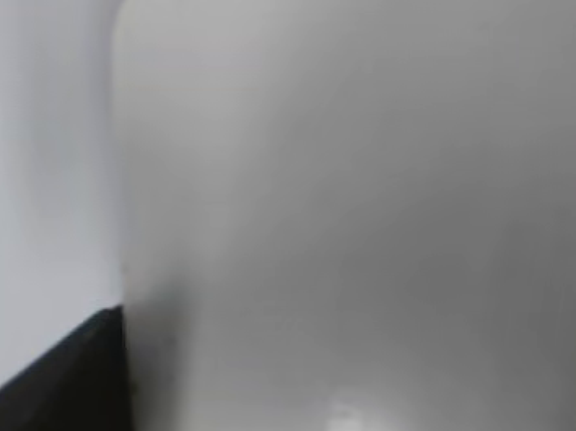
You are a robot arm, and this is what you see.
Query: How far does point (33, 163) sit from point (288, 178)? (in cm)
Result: 6.4 cm
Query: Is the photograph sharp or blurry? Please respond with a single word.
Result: Blurry
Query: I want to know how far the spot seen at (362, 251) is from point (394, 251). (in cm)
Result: 0.4 cm
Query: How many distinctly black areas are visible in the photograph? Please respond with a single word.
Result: One
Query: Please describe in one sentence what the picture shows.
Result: The picture shows an out-of-focus close view of a smooth gray surface filling most of the frame, with a paler area along the left side and a black shape in the lower left corner.
